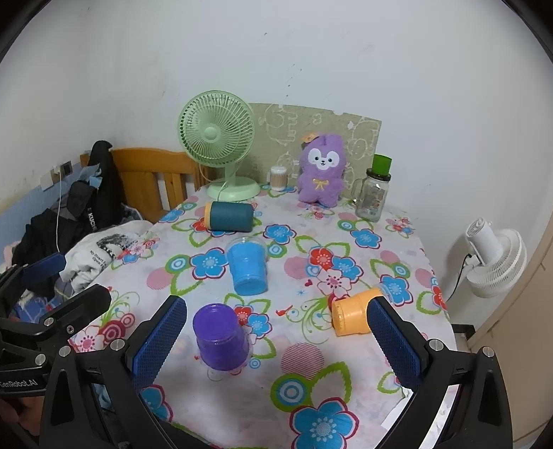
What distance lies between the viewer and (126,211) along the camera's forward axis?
3.036 ft

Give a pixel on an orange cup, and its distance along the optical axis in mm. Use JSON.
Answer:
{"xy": [353, 312], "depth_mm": 265}

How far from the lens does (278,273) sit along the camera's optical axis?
1.304ft

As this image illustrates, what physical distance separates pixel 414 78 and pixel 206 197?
0.774 m

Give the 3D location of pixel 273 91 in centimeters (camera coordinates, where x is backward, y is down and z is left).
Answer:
(-60.2, -42.7, 0.8)

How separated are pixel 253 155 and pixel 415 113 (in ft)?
1.866

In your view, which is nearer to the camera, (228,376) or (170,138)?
(228,376)

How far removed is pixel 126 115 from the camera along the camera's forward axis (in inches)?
29.12

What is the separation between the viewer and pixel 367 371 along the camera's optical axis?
233mm

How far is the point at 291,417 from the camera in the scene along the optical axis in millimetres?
180

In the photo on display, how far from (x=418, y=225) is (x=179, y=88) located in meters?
1.039

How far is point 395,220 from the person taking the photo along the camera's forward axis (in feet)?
1.980

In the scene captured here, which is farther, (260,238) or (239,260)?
(260,238)

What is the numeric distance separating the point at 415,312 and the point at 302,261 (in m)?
0.248

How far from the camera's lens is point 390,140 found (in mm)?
588

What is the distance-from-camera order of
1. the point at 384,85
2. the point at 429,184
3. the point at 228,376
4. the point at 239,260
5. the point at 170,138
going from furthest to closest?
the point at 170,138
the point at 429,184
the point at 384,85
the point at 239,260
the point at 228,376

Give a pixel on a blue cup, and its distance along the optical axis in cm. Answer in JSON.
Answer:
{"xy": [248, 268], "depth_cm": 33.2}

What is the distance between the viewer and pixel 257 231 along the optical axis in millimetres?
513

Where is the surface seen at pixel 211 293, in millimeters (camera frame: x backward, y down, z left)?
(-347, 117, 111)
